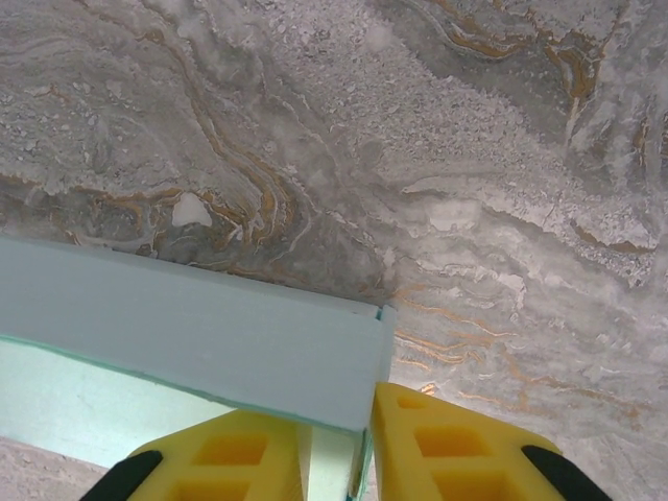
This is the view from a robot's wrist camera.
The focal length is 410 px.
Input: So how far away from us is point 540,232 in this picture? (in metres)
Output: 0.194
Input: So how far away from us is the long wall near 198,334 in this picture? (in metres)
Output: 0.094
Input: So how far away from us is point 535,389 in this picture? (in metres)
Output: 0.199
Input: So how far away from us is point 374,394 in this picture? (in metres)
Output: 0.086
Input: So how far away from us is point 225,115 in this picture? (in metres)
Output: 0.206
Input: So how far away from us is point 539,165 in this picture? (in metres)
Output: 0.192
